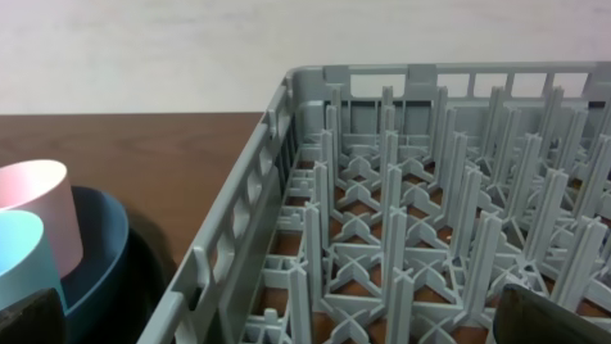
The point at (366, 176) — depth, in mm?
~436 mm

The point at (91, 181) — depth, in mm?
~479 mm

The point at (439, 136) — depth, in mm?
~447 mm

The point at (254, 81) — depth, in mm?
~596 mm

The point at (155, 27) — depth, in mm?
~572 mm

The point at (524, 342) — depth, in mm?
~89 mm

